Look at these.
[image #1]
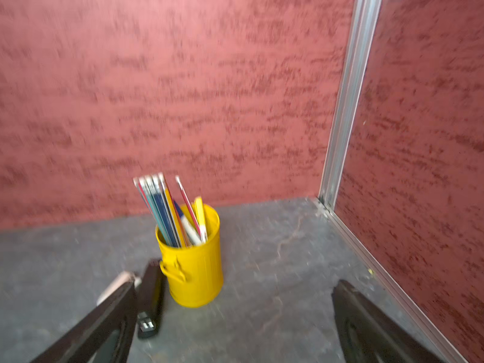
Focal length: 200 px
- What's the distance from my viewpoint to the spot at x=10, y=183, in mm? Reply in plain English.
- Close to 427mm.
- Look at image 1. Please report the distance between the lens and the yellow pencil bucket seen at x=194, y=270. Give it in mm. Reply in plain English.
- The camera is 288mm from the yellow pencil bucket seen at x=194, y=270.
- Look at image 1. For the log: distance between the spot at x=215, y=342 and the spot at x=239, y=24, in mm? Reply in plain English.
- Roughly 494mm in a straight line.
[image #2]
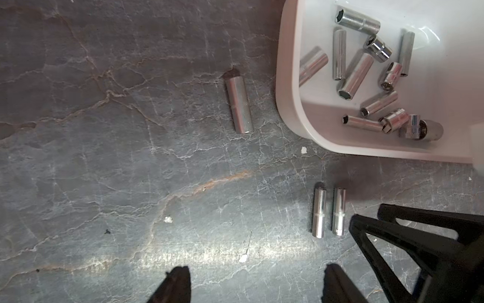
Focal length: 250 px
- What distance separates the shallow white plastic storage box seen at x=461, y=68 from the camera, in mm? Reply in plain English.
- It's 276mm away.
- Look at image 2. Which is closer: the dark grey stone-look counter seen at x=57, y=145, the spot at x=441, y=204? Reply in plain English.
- Going with the dark grey stone-look counter seen at x=57, y=145.
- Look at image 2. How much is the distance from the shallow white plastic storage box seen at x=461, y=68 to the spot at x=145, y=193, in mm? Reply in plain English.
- Looks like 368mm.
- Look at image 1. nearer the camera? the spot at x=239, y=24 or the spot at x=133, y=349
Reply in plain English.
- The spot at x=133, y=349 is closest.
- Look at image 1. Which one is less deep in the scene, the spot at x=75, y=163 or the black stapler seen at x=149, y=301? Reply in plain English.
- I'd say the black stapler seen at x=149, y=301.
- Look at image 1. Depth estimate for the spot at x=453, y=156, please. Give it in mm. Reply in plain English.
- The spot at x=453, y=156 sits about 300mm away.
